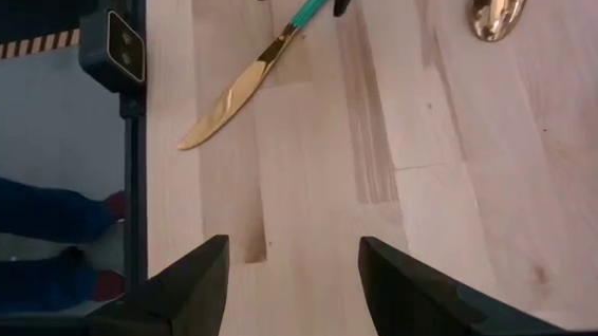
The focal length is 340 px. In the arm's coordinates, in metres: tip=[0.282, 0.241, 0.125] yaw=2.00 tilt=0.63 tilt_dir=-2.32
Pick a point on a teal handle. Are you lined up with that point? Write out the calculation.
Teal handle: pixel (305, 14)
Going straight down, the gripper lands at: (330, 255)
Offset right in the image ≈ -0.011 m
Offset up in the image ≈ 0.189 m
Image right, in the arm's axes = (cos(yaw), sin(yaw)) = (cos(2.00), sin(2.00)) = (-0.416, 0.909)
Image up, in the arm's axes = (-sin(yaw), cos(yaw)) = (-0.909, -0.416)
Move = offset right × image right + offset up × image up = -0.011 × (-0.416, 0.909) + 0.189 × (-0.909, -0.416) = (-0.167, -0.089) m
Goal = tip + move = (0.282, 0.241) + (-0.167, -0.089) = (0.115, 0.152) m
Length of the move = √((-0.167)² + (-0.089)²) = 0.189 m
Lined up (within 0.02 m)? 0.189 ≥ 0.02, so no
